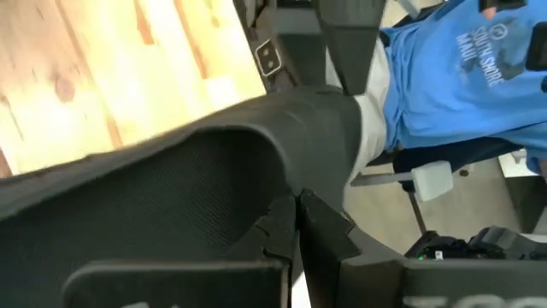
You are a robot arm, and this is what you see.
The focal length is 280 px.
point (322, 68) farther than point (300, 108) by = 91 mm
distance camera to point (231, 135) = 130 mm
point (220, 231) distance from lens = 135 mm
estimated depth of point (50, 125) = 287 mm
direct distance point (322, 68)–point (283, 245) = 190 mm
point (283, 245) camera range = 64 mm
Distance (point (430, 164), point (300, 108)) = 808 mm
